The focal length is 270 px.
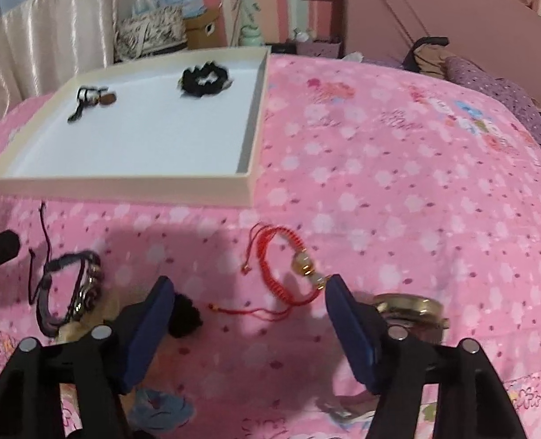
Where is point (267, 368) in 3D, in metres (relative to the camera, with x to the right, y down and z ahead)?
(0.000, 0.083, 0.136)

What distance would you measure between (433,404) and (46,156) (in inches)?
17.45

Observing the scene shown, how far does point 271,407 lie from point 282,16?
131.4 cm

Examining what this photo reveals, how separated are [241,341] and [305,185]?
12.4 centimetres

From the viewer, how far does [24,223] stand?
19.4 cm

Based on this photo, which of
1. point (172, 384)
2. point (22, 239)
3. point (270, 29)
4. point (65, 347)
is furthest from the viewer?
point (270, 29)

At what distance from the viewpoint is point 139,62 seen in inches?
12.63

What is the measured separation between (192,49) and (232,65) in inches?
28.48

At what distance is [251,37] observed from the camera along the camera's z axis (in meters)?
1.002

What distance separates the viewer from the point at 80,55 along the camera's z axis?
539 millimetres

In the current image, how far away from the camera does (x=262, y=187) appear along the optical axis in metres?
0.212

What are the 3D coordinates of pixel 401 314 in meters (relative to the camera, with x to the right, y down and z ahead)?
(0.068, 0.049, 0.123)

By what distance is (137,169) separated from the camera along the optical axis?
0.749 ft

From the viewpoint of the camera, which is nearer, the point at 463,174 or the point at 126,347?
the point at 126,347

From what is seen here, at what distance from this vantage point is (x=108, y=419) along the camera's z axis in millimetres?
39

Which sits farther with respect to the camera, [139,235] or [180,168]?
[180,168]

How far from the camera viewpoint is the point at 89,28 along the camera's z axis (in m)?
0.497

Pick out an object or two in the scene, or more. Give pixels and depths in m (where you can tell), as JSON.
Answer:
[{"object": "black cord bracelet", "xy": [69, 287]}, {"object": "shallow white tray", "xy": [123, 185], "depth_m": 0.186}, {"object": "headboard", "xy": [469, 30]}, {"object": "metal bangle", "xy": [409, 306]}]
